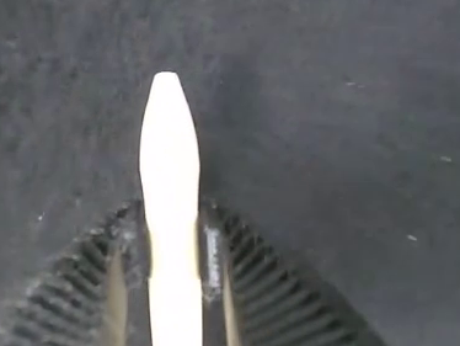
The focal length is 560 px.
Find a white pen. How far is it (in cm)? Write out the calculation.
Pixel: (172, 153)
Edges: (151, 259), (199, 258)
Size in pixels = √((199 − 151)² + (259 − 258)²) = 48 px
Real size ≈ 1.1 cm
Distance = focal length × real size / size in pixels = 560 × 1.1 / 48 = 12.8 cm
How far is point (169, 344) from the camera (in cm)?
13.2
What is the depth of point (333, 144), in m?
0.132
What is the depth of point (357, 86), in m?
0.128
